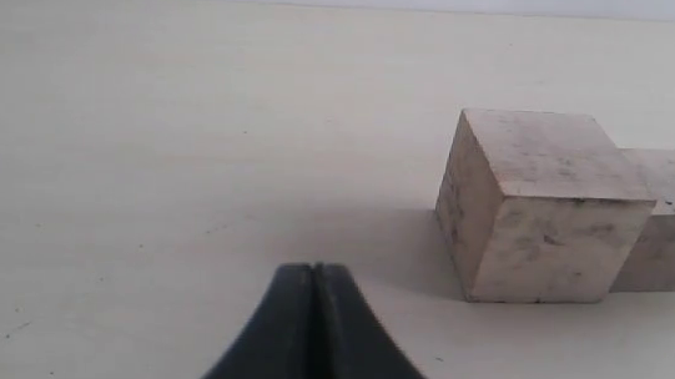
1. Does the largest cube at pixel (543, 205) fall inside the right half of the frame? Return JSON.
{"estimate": "yes"}
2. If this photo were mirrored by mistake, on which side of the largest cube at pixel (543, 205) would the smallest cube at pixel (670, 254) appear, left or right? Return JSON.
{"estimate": "left"}
